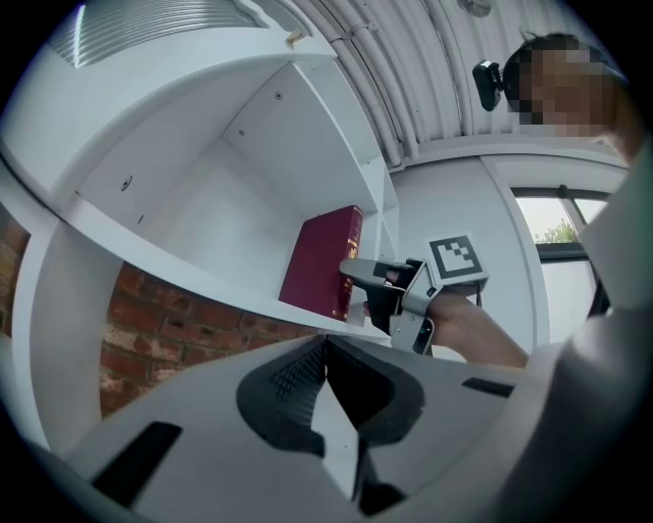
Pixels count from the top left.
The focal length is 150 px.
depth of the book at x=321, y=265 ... 287 millimeters
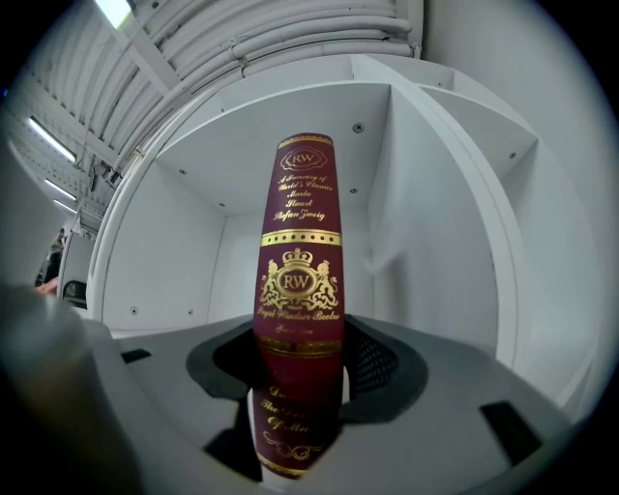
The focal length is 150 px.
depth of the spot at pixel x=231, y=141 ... 172 millimeters
